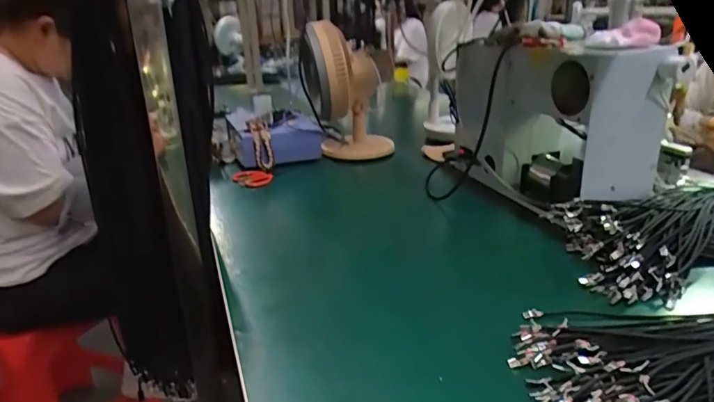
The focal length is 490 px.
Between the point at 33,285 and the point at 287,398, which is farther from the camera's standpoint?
the point at 33,285

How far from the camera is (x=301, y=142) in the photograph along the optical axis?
1.183 meters

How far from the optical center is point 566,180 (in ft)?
2.773

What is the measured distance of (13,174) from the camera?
0.884 metres

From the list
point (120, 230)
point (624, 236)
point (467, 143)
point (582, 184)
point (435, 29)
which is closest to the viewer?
point (624, 236)

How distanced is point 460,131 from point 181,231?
2.041 ft

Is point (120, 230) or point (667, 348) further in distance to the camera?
point (120, 230)

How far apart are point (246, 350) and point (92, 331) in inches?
34.30

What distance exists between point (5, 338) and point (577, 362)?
110.7 centimetres

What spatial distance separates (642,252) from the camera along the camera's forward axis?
0.662 m

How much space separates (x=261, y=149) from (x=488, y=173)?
1.643ft

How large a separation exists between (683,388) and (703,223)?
0.354 metres

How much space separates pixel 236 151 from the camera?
3.888 ft

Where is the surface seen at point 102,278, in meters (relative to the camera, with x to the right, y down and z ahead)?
(-0.535, 0.163, 1.038)

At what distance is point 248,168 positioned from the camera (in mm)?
1145

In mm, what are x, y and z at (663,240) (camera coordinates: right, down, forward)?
(419, 55, 675)

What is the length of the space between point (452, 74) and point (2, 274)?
3.266 feet

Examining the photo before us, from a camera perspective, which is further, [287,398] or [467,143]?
[467,143]

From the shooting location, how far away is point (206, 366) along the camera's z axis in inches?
48.60

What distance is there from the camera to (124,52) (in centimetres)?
61.4

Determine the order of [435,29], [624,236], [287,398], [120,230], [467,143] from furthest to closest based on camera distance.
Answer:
[435,29]
[467,143]
[120,230]
[624,236]
[287,398]

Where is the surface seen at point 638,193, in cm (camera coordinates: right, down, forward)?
(45.8, -1.3, 80.2)

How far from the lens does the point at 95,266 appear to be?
1.017 metres
